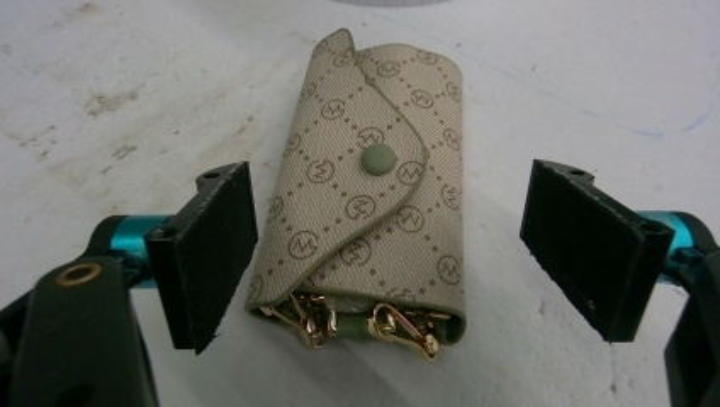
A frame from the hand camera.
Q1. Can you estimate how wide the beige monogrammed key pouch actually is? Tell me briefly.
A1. That'd be about 5.7 cm.

